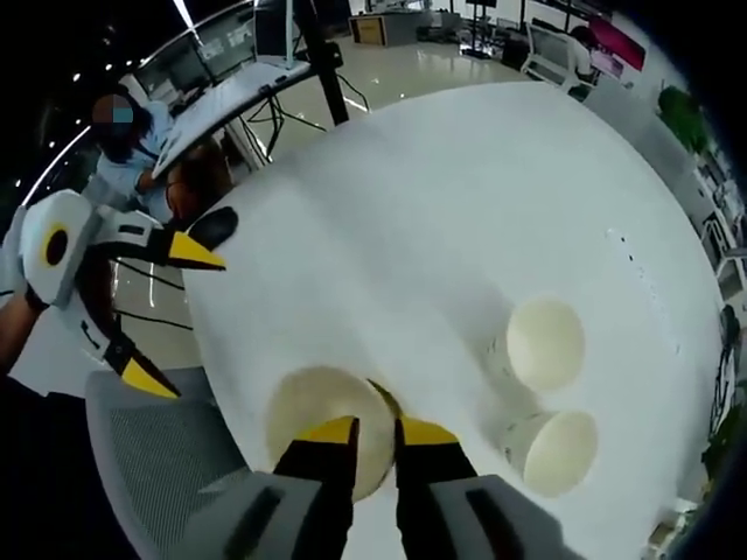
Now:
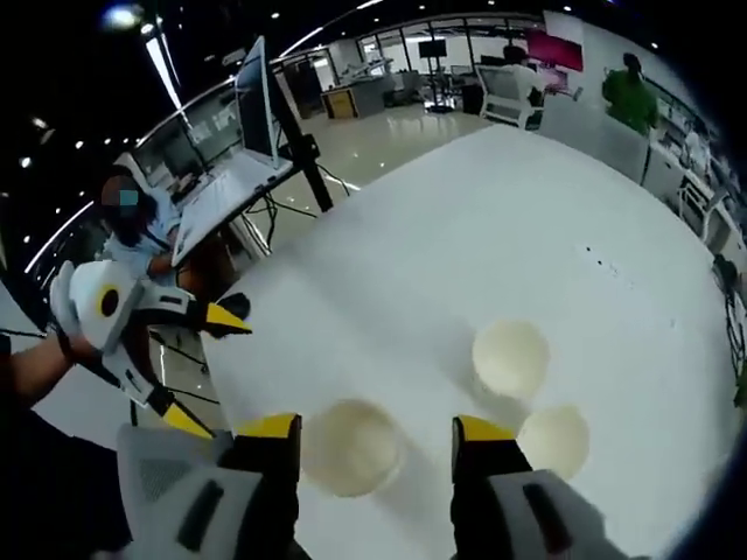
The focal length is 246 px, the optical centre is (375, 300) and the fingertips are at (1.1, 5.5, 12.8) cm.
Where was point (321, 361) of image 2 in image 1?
[314, 301]
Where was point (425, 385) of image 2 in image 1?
[437, 352]
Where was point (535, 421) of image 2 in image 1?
[557, 423]
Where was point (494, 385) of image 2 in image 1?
[520, 371]
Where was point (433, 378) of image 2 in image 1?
[448, 347]
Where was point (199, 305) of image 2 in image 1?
[163, 234]
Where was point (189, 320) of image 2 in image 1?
[151, 253]
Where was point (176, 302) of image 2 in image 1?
[137, 232]
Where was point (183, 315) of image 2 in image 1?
[144, 248]
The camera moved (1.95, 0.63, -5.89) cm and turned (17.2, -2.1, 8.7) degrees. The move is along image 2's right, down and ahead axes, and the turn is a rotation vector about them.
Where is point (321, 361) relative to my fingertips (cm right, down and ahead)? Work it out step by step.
Same point in image 1: (314, 301)
Lens distortion: too large to triangulate
Depth ≈ 30.3 cm
Right of the camera ≈ -6.9 cm
Down from the camera ≈ 7.8 cm
From the fingertips = (right, down, depth) - fingertips = (-6.9, 7.8, 30.3) - (1.1, 5.5, 12.8) = (-8.0, 2.3, 17.5) cm
Is that point where the fingertips would close? no
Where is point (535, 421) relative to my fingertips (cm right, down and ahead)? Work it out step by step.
Same point in image 1: (557, 423)
Lens distortion: too large to triangulate
Depth ≈ 14.0 cm
Right of the camera ≈ 12.1 cm
Down from the camera ≈ 9.2 cm
From the fingertips = (right, down, depth) - fingertips = (12.1, 9.2, 14.0) - (1.1, 5.5, 12.8) = (11.0, 3.7, 1.2) cm
Is that point where the fingertips would close? no
